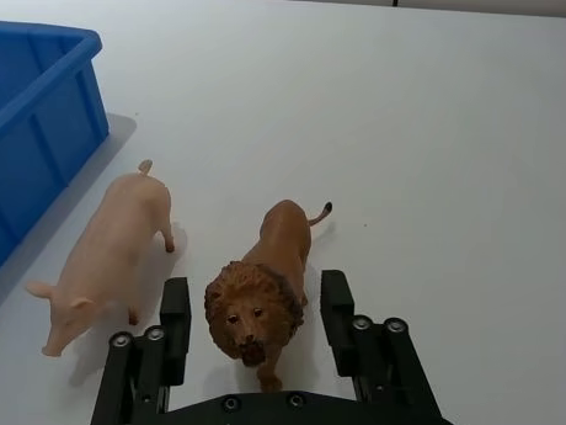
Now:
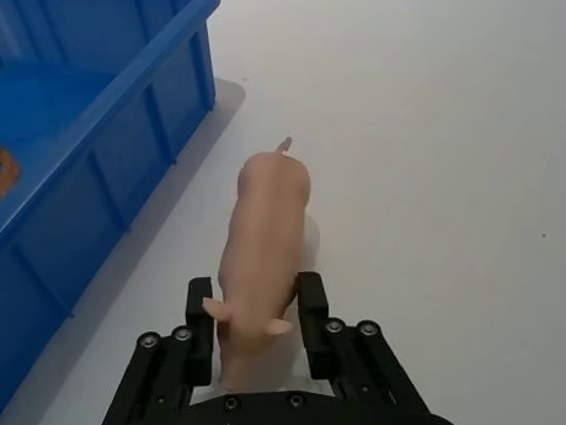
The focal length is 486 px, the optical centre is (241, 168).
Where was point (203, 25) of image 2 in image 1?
[87, 66]
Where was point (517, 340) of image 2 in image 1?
hidden
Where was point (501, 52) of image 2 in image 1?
[353, 82]
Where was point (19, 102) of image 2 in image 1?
out of view
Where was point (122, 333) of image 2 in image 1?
[8, 327]
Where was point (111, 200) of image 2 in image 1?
[0, 214]
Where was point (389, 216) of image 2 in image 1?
[246, 217]
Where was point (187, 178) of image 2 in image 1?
[78, 198]
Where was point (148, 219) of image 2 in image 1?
[40, 234]
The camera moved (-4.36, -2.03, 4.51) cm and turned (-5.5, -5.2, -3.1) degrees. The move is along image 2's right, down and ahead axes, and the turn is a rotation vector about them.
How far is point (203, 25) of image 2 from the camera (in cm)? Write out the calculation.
In image 1: (87, 66)
Lens distortion: small
With the camera's turn undone = (87, 66) rotated by (5.5, 5.2, 3.1) degrees = (138, 12)
Parallax in x = 138 - 203 = -65 px
Pixels from centre = 138 - 241 = -103 px
Depth = (focal length * move right - pixels from centre * move ahead) / parallax = (486 * (-4.36) - (-103) * 4.51) / (-65) = (-2118.96 - (-464.53)) / (-65) = -1654.43 / (-65) = 25.5 cm
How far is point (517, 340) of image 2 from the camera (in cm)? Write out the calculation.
In image 1: hidden, so can't triangulate
Depth: about 18.6 cm
